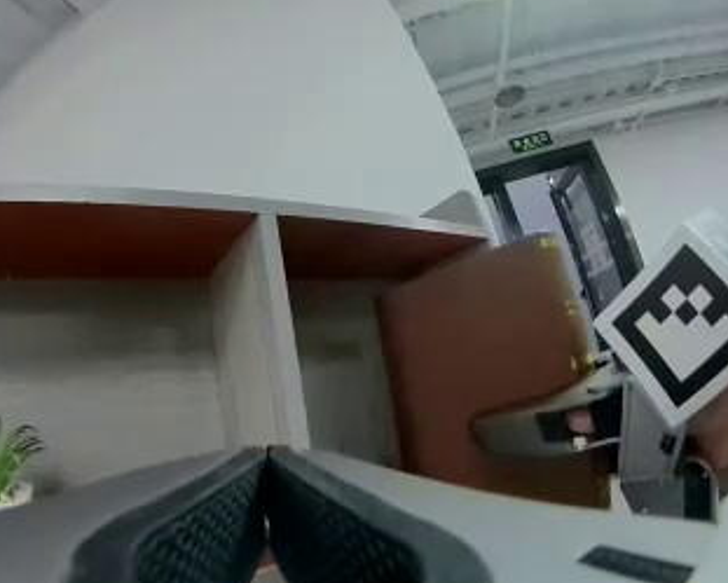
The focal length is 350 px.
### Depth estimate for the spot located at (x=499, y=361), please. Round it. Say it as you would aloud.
Twenty-six centimetres.

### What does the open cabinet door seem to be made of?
It seems to be made of brown wood or a wood-like board.

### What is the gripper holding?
The gripper doesn't appear to be holding anything, as its fingers are closed together.

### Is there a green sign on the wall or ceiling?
Yes, a green sign is visible above the doorway in the background.

